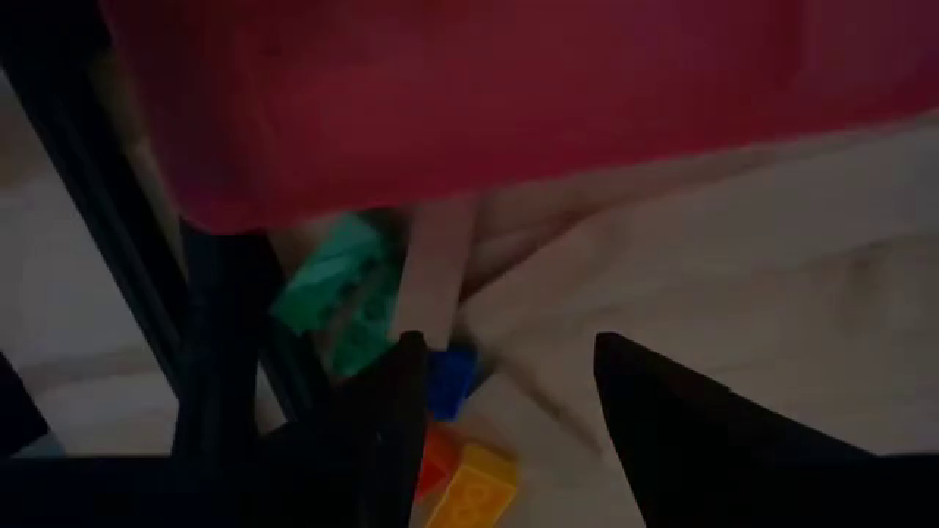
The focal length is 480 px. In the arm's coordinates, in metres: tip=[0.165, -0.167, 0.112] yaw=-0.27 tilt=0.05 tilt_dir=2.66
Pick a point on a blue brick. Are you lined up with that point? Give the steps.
Blue brick: pixel (446, 377)
Spot straight below the gripper: (508, 221)
Error right in the picture ≈ -0.029 m
Error up in the picture ≈ -0.074 m
Picture right, in the arm's axes = (cos(yaw), sin(yaw)) = (cos(-0.27), sin(-0.27)) = (0.964, -0.267)
Picture up, in the arm's axes = (-sin(yaw), cos(yaw)) = (0.267, 0.964)
Move = error right · picture right + error up · picture up = -0.029 · (0.964, -0.267) + (-0.074) · (0.267, 0.964) = (-0.048, -0.064) m
Target = tip + move = (0.165, -0.167) + (-0.048, -0.064) = (0.117, -0.231) m
Length of the move = √((-0.048)² + (-0.064)²) = 0.080 m
Lined up (within 0.02 m)? 0.080 ≥ 0.02, so no
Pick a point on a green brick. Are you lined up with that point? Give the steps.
Green brick: pixel (341, 291)
Spot straight below the gripper: (508, 221)
Error right in the picture ≈ -0.076 m
Error up in the picture ≈ -0.027 m
Picture right, in the arm's axes = (cos(yaw), sin(yaw)) = (cos(-0.27), sin(-0.27)) = (0.964, -0.267)
Picture up, in the arm's axes = (-sin(yaw), cos(yaw)) = (0.267, 0.964)
Move = error right · picture right + error up · picture up = -0.076 · (0.964, -0.267) + (-0.027) · (0.267, 0.964) = (-0.080, -0.006) m
Target = tip + move = (0.165, -0.167) + (-0.080, -0.006) = (0.085, -0.173) m
Length of the move = √((-0.080)² + (-0.006)²) = 0.080 m
Lined up (within 0.02 m)? 0.080 ≥ 0.02, so no
